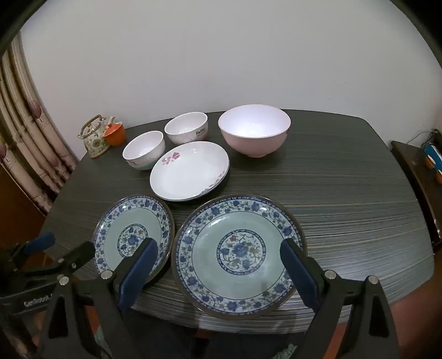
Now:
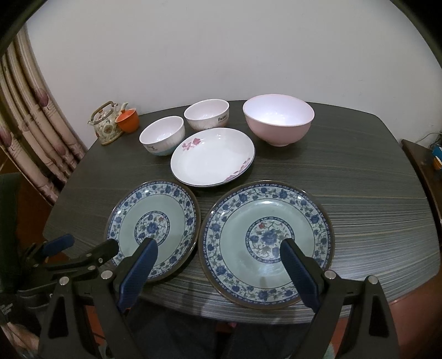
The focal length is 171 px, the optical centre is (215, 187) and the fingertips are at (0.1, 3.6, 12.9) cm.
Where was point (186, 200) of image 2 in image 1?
[163, 214]
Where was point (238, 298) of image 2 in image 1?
[207, 307]
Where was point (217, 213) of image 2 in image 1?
[190, 226]
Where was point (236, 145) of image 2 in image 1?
[212, 158]
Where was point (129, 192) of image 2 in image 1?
[112, 206]
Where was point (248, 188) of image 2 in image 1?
[220, 201]
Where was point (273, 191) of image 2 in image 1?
[245, 204]
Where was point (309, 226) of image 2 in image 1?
[282, 237]
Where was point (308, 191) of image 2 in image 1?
[283, 202]
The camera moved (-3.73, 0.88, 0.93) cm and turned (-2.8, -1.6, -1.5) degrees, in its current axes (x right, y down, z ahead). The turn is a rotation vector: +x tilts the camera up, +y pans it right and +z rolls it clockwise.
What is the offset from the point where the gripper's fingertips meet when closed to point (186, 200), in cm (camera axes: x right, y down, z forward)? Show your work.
Same point in image 1: (163, 214)
Lens distortion: too large to triangulate
Estimated depth ~ 28.6 cm
Right of the camera = (x - centre x) * depth / focal length = (186 - 215) * 28.6 / 171 = -4.9 cm
Down from the camera = (y - centre y) * depth / focal length = (200 - 187) * 28.6 / 171 = 2.2 cm
From the fingertips = (right, down, depth) - fingertips = (-4.9, 2.2, 28.6) - (0.1, 3.6, 12.9) = (-5.0, -1.4, 15.7) cm
Is that point where the fingertips would close? no
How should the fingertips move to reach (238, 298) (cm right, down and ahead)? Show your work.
Same point in image 1: (207, 307)
Lens distortion: too large to triangulate
Estimated depth ~ 17.8 cm
Right of the camera ~ 2.8 cm
Down from the camera ~ 13.7 cm
From the fingertips = (right, down, depth) - fingertips = (2.8, 13.7, 17.8) - (0.1, 3.6, 12.9) = (2.7, 10.1, 4.9) cm
Is that point where the fingertips would close? no
